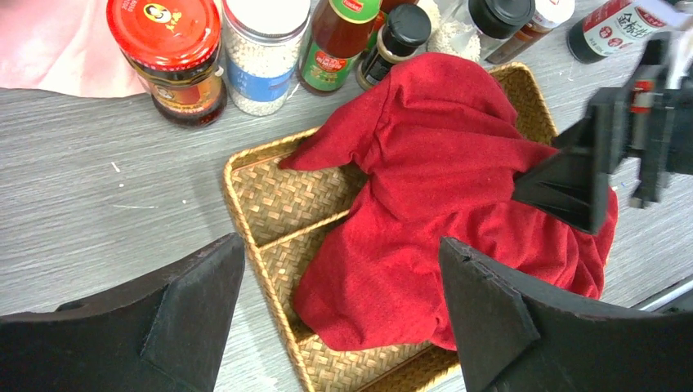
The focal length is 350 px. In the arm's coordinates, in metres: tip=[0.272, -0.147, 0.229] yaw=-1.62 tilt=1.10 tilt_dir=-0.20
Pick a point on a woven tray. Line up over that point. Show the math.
Woven tray: pixel (287, 204)
Going straight down, the gripper lands at: (283, 257)
Gap right in the picture: about 0.002 m
Gap up in the picture: about 0.053 m
Picture right, in the arm's axes = (cos(yaw), sin(yaw)) = (cos(-1.62), sin(-1.62)) = (-0.049, -0.999)
Picture up, in the arm's axes = (-sin(yaw), cos(yaw)) = (0.999, -0.049)
Move = gap right * picture right + gap up * picture up = 0.002 * (-0.049, -0.999) + 0.053 * (0.999, -0.049) = (0.053, -0.005) m
Goal = tip + move = (0.272, -0.147) + (0.053, -0.005) = (0.325, -0.152) m
Length of the move = sqrt(0.053^2 + (-0.005)^2) = 0.053 m
Lined up before the move (within 0.02 m)? 0.053 >= 0.02, so no
